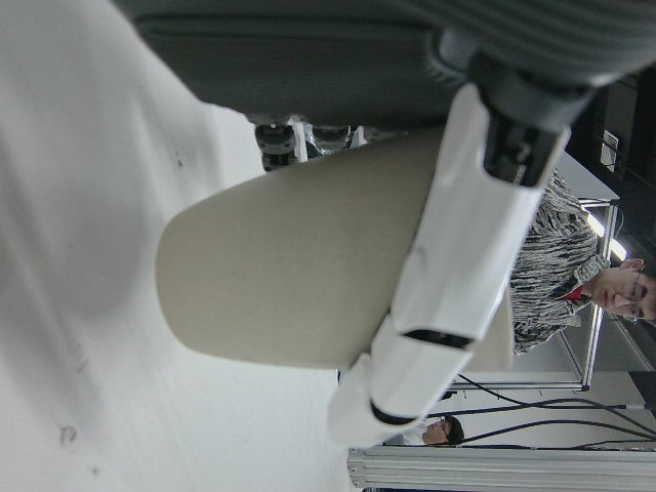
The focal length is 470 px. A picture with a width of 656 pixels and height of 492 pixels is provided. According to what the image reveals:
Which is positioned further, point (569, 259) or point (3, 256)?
point (569, 259)

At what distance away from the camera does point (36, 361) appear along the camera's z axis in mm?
151

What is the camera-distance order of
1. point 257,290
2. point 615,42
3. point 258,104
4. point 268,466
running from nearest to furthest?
point 615,42, point 258,104, point 257,290, point 268,466

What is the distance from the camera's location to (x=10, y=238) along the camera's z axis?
0.467 ft

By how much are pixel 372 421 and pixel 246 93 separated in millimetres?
79

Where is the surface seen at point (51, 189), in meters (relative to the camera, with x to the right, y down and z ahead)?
(-0.094, -0.019, 0.160)

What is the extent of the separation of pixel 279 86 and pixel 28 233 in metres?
0.11

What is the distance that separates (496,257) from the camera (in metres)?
0.08

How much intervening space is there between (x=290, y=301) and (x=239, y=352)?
0.097 ft

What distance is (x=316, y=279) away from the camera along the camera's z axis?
114 millimetres

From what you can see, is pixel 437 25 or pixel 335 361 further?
pixel 335 361

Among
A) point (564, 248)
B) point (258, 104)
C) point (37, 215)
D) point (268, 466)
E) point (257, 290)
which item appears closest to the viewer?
point (258, 104)

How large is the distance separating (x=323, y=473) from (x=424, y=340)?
0.54 meters

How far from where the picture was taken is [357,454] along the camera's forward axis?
2.410 ft

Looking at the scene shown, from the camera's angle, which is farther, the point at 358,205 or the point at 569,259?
the point at 569,259

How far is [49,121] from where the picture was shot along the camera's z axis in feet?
0.53

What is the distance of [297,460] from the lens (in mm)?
460

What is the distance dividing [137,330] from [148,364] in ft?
0.06

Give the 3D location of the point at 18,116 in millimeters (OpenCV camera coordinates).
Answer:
(-97, -40, 148)

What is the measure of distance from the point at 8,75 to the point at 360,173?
11.5cm

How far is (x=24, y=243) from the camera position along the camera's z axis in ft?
0.48

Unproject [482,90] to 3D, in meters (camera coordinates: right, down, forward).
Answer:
(0.024, -0.024, 0.074)

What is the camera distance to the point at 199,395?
0.855 feet
